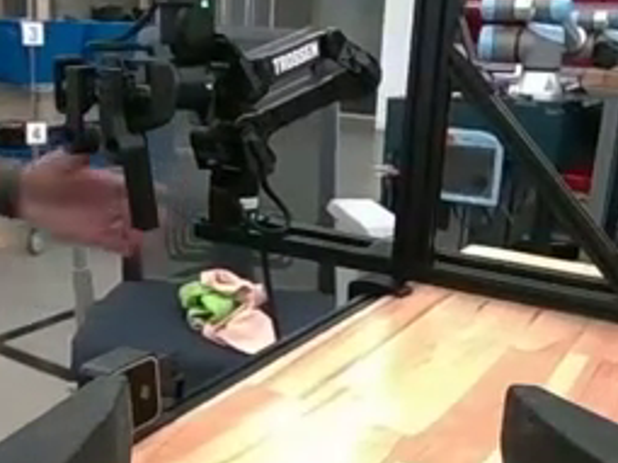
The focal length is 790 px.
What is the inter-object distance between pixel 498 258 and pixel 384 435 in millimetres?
410

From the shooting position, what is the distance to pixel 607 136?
9.055 ft

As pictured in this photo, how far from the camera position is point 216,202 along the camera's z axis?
94.7cm

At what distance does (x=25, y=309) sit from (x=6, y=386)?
2.348 ft

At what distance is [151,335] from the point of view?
4.934 ft

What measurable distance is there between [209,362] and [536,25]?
5.875 ft

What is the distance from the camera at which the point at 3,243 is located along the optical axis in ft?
12.280

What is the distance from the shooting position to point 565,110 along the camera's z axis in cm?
272.6

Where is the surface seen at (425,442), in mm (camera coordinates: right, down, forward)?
(73, 135, 502)

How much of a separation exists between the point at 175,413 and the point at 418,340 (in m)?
0.240

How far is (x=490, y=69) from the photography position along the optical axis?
8.903ft

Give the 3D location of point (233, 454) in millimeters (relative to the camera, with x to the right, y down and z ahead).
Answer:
(-47, 137, 472)

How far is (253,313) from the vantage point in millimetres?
1517

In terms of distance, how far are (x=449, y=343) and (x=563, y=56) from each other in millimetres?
2303

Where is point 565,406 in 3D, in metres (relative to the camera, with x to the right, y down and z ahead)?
(0.032, 0.022, 0.100)

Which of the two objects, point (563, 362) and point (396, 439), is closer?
point (396, 439)

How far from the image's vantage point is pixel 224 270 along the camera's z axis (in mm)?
1592

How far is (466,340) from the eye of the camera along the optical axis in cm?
67.1

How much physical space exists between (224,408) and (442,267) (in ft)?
1.180
